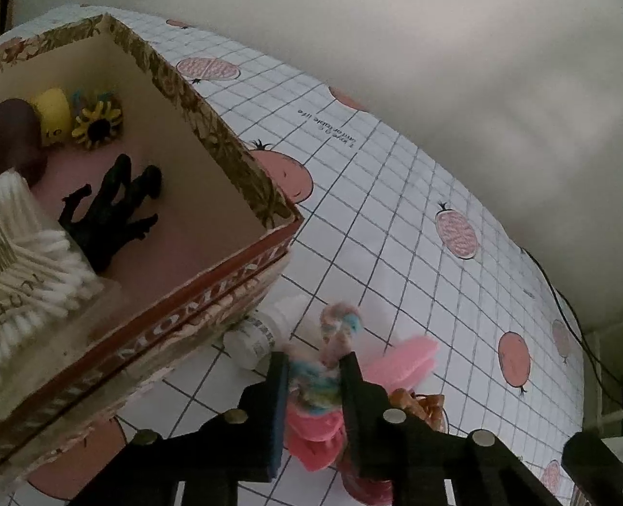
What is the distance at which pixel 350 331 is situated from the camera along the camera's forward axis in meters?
0.12

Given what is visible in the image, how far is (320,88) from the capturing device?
12.77 inches

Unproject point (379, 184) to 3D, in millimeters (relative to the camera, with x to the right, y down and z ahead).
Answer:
(62, -64, 266)

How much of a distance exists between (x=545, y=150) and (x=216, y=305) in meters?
0.44

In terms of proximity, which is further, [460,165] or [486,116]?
[460,165]

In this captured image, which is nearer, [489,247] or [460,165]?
[489,247]

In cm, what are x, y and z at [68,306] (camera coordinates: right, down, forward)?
(-8.8, 1.6, 8.0)

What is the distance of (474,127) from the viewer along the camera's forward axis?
337mm

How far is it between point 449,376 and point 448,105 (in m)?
0.34

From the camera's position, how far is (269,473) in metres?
0.06

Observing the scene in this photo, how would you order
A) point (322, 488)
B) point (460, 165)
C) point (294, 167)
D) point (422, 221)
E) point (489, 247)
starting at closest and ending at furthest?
point (322, 488), point (294, 167), point (422, 221), point (489, 247), point (460, 165)

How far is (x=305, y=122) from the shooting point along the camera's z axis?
0.892ft

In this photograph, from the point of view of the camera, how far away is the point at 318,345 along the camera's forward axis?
0.17 metres

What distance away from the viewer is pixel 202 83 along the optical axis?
25.0 centimetres

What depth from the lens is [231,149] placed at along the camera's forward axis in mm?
97

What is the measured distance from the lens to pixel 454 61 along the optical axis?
28.9 centimetres

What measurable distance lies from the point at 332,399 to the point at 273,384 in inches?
1.14

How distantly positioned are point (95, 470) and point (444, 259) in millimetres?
299

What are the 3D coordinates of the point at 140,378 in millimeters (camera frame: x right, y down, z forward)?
(-57, 40, 80)

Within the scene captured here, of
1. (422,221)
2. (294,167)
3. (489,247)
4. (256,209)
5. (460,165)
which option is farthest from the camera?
(460,165)

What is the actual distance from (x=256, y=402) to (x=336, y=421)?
0.05 meters

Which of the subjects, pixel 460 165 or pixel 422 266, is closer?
pixel 422 266

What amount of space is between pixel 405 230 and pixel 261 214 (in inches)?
7.07
